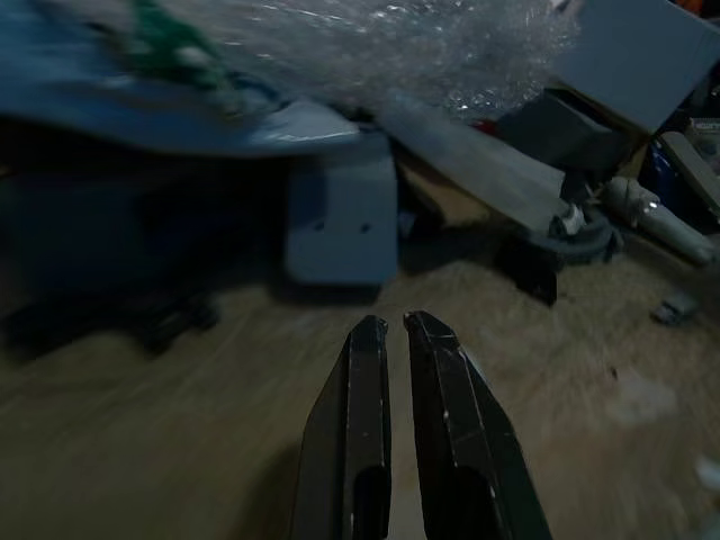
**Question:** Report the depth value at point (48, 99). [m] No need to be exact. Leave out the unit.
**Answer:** 0.11

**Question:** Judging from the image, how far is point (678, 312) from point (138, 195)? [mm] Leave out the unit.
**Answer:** 235

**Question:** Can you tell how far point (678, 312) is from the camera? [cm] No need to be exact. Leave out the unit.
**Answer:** 21

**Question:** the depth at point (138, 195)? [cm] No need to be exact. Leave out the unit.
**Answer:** 15

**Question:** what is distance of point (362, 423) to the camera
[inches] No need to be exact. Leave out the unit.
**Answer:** 3

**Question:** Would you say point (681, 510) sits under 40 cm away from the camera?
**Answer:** Yes.

